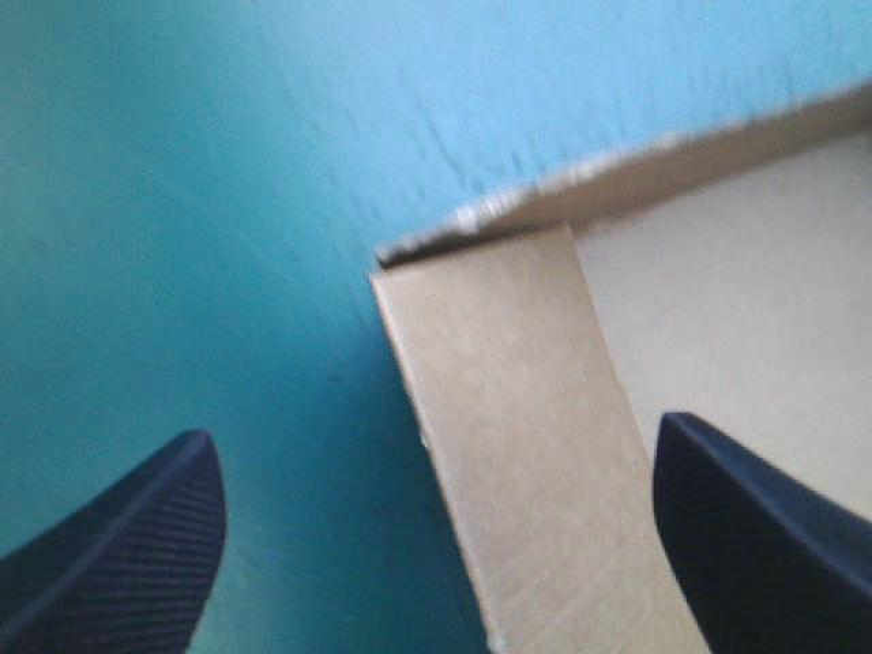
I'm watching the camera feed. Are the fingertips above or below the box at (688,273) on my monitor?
below
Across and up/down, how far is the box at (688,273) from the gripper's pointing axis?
right: 107 millimeters / down: 20 millimeters
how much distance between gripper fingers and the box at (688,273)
approx. 197 millimeters
